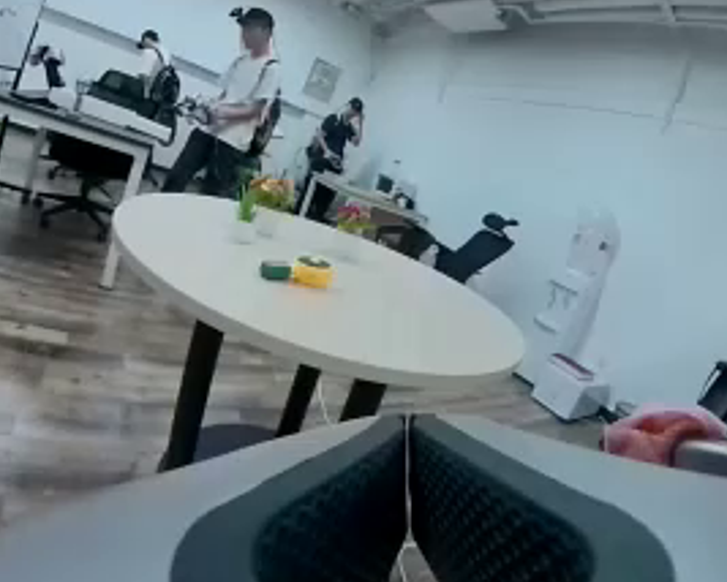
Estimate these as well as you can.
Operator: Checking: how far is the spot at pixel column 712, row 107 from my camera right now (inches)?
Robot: 88.3 in
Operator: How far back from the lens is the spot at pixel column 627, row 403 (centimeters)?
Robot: 257.5 cm
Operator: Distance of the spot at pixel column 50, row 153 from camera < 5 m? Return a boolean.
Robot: true
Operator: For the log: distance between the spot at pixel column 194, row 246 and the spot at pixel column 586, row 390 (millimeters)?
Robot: 2709 mm
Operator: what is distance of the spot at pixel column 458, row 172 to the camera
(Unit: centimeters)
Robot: 417.9 cm
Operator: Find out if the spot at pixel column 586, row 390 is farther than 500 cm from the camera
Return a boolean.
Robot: false
